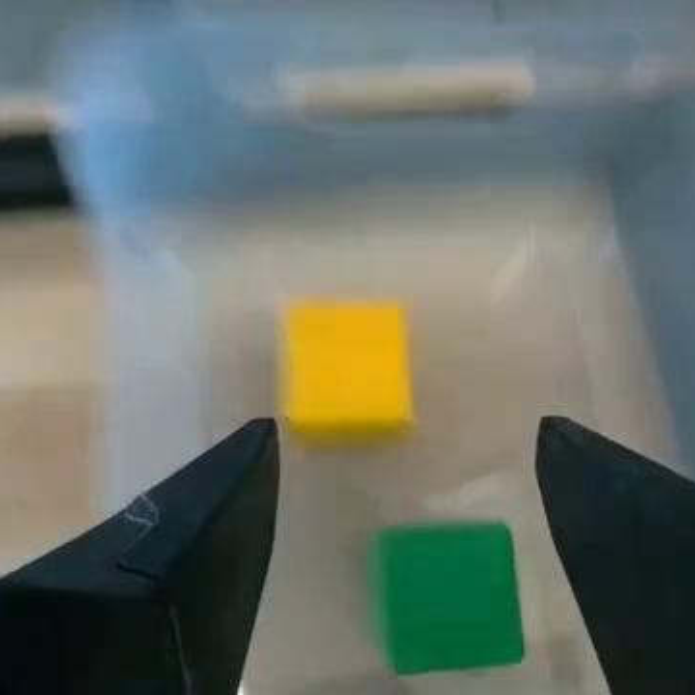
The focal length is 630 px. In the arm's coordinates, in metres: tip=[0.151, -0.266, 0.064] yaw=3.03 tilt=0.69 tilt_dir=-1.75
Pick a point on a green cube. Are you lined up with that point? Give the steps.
Green cube: at (446, 593)
Spot straight below the gripper: (387, 495)
Offset right in the picture ≈ 0.012 m
Offset up in the picture ≈ -0.025 m
Picture right, in the arm's axes = (cos(yaw), sin(yaw)) = (cos(3.03), sin(3.03)) = (-0.994, 0.111)
Picture up, in the arm's axes = (-sin(yaw), cos(yaw)) = (-0.111, -0.994)
Move = offset right × picture right + offset up × picture up = 0.012 × (-0.994, 0.111) + (-0.025) × (-0.111, -0.994) = (-0.009, 0.026) m
New position = tip + move = (0.151, -0.266) + (-0.009, 0.026) = (0.142, -0.240) m
Length of the move = √((-0.009)² + 0.026²) = 0.028 m
Lined up (within 0.02 m)? 0.028 ≥ 0.02, so no
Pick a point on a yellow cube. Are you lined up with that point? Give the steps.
Yellow cube: at (346, 363)
Spot straight below the gripper: (387, 495)
Offset right in the picture ≈ -0.013 m
Offset up in the picture ≈ 0.030 m
Picture right, in the arm's axes = (cos(yaw), sin(yaw)) = (cos(3.03), sin(3.03)) = (-0.994, 0.111)
Picture up, in the arm's axes = (-sin(yaw), cos(yaw)) = (-0.111, -0.994)
Move = offset right × picture right + offset up × picture up = -0.013 × (-0.994, 0.111) + 0.030 × (-0.111, -0.994) = (0.010, -0.031) m
New position = tip + move = (0.151, -0.266) + (0.010, -0.031) = (0.161, -0.297) m
Length of the move = √(0.010² + (-0.031)²) = 0.033 m
Lined up (within 0.02 m)? 0.033 ≥ 0.02, so no
